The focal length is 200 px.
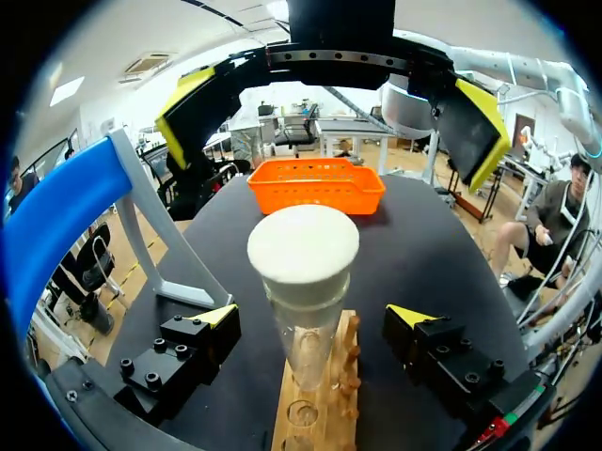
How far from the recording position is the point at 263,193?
40.7 centimetres

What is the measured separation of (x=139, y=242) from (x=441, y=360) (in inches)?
13.03

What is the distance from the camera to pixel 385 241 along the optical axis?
1.206ft

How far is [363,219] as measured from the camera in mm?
429

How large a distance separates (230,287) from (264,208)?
0.20m

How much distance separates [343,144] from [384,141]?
1.91 meters

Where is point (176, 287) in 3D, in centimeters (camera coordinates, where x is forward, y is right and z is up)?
(27.3, -22.6, -8.7)

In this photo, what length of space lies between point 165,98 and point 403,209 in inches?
206.66

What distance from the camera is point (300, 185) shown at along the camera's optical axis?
38.8 cm

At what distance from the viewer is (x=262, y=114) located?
251.2 centimetres

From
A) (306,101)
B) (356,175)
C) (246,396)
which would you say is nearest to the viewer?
(246,396)

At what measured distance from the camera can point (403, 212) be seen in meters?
0.45

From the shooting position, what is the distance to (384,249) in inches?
13.88

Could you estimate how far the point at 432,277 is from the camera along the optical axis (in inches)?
11.44

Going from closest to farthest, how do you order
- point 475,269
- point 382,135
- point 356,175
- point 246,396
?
point 246,396, point 475,269, point 356,175, point 382,135

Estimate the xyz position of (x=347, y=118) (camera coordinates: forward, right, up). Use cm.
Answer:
(289.0, 61.7, 194.2)

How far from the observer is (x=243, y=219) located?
17.78 inches

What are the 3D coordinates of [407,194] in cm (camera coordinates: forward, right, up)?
(52.1, 28.0, 11.9)

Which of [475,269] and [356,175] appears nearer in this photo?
[475,269]

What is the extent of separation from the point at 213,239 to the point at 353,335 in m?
0.35

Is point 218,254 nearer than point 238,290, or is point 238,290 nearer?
point 238,290

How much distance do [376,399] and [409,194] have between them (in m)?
0.51

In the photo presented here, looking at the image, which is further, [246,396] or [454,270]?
[454,270]
